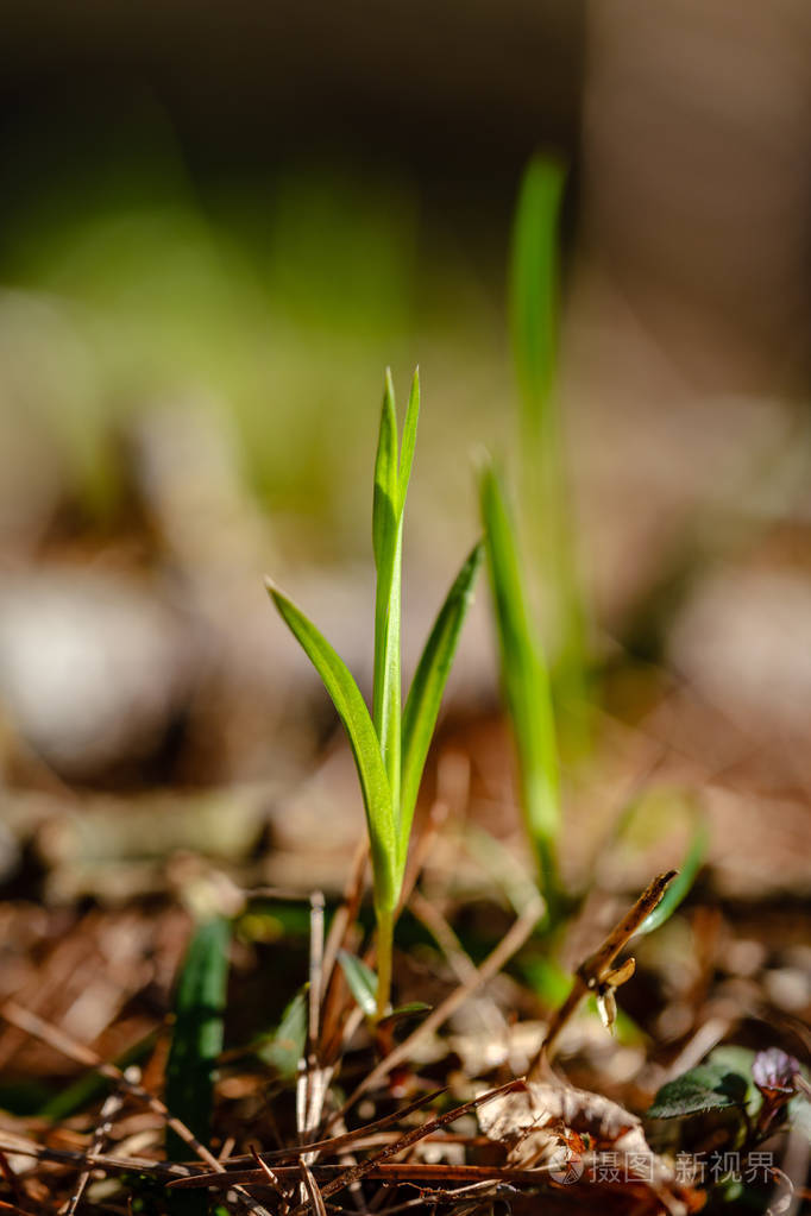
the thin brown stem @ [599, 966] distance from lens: 0.120 meters
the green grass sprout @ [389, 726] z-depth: 0.121 meters
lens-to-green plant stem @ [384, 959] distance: 0.127 meters
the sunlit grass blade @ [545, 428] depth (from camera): 0.189 meters
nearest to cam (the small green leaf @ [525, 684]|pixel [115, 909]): the small green leaf @ [525, 684]
